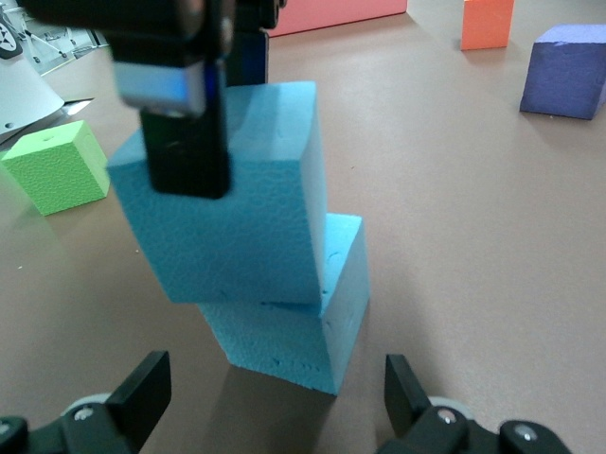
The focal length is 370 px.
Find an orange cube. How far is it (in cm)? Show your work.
Location: (487, 21)
Edge pixels: (462, 25), (510, 25)
Span in pixels = 510 - 462 = 48 px
Actual span ~ 6.1 cm
Distance from the camera = focal length * actual span / span in pixels = 370 * 6.1 / 48 = 47.0 cm
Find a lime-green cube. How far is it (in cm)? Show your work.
Location: (52, 165)
Edge pixels: (44, 130), (67, 208)
Span in pixels = sqrt((67 - 44)**2 + (208 - 130)**2) = 81 px
Actual span ~ 7.5 cm
Distance from the camera = focal length * actual span / span in pixels = 370 * 7.5 / 81 = 34.3 cm
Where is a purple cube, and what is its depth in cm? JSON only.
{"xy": [562, 70], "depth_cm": 30.7}
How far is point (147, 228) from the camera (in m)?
0.111
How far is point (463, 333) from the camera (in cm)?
18.1
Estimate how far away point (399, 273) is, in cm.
21.8
